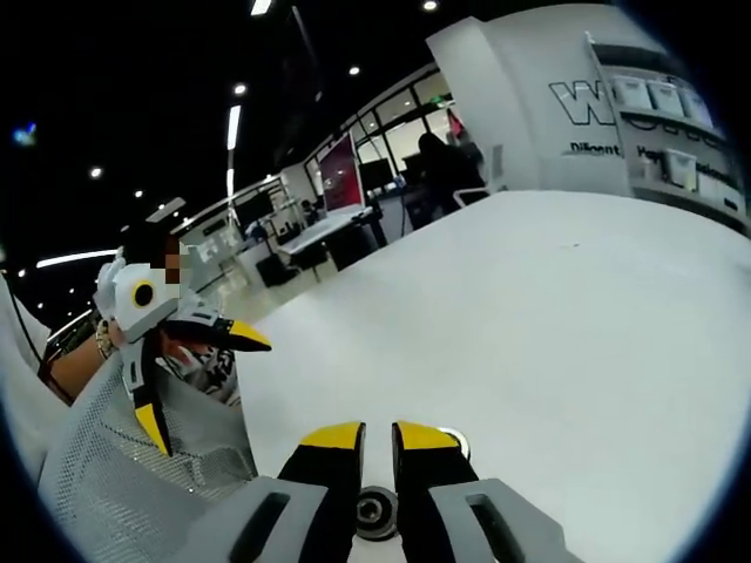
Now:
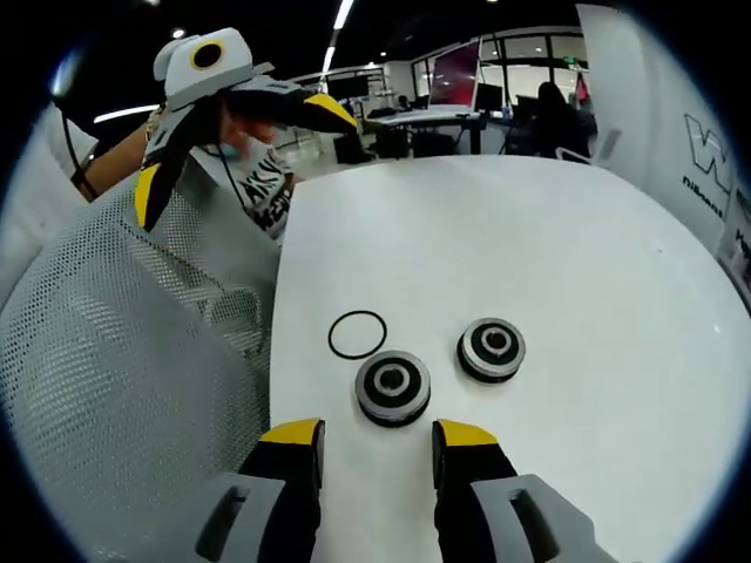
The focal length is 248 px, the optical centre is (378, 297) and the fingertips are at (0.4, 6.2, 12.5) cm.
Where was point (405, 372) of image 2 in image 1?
[376, 502]
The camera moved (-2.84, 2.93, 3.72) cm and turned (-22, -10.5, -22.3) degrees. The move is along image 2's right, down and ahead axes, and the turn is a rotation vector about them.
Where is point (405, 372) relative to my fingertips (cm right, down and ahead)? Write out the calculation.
In image 1: (376, 502)
Lens distortion: too large to triangulate
Depth ~ 13.2 cm
Right of the camera = (x - centre x) * depth / focal length = (405 - 378) * 13.2 / 248 = 1.4 cm
Down from the camera = (y - centre y) * depth / focal length = (372 - 297) * 13.2 / 248 = 4.0 cm
Offset = (right, down, depth) - fingertips = (1.4, 4.0, 13.2) - (0.4, 6.2, 12.5) = (1.0, -2.2, 0.7) cm
Between the fingers? no
